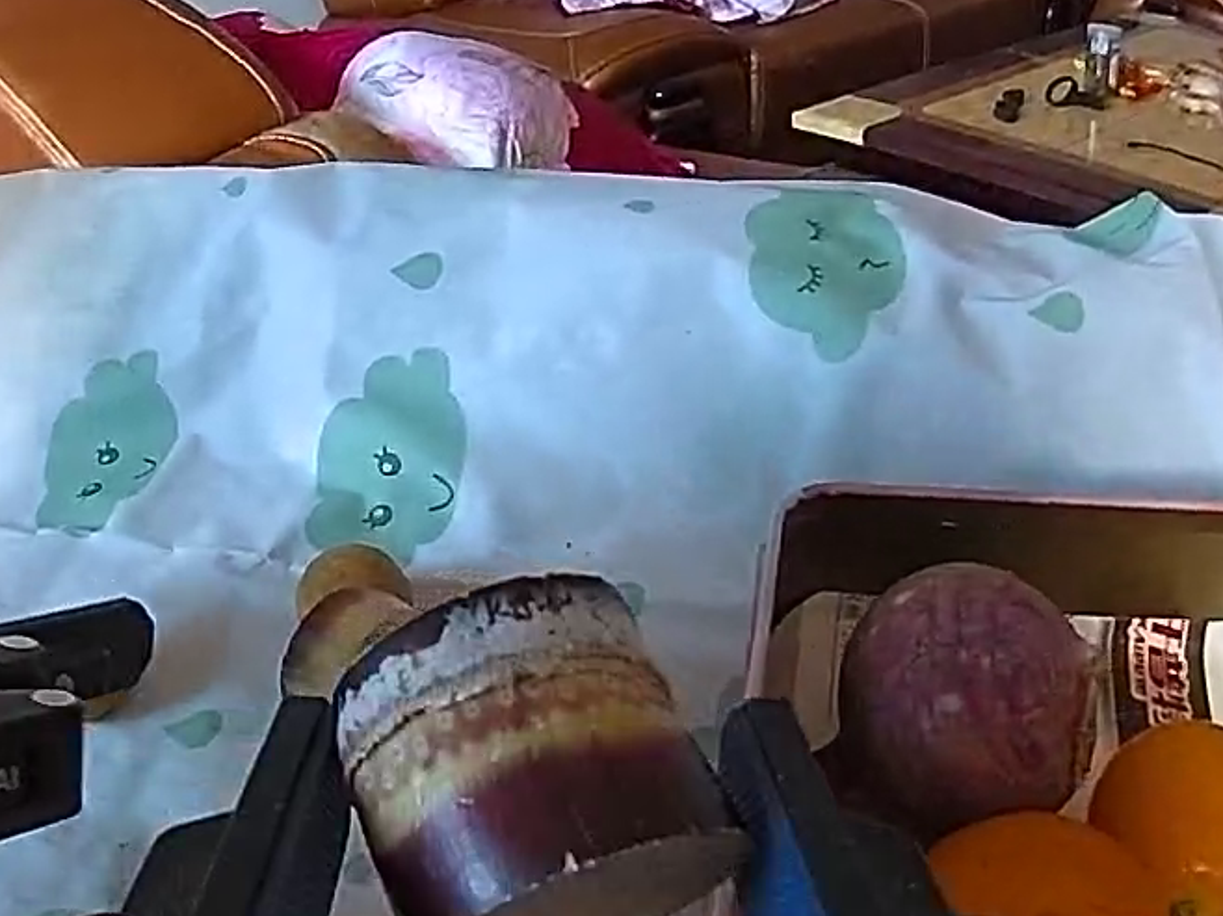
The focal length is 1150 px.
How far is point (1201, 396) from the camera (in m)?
0.249
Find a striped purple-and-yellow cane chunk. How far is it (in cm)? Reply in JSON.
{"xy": [534, 764], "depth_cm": 9.7}
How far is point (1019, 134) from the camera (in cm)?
149.4
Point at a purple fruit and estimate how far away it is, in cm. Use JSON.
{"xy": [971, 699], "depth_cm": 17.0}
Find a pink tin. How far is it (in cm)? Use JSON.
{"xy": [1222, 523], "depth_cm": 20.3}
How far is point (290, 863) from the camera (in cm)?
9.2
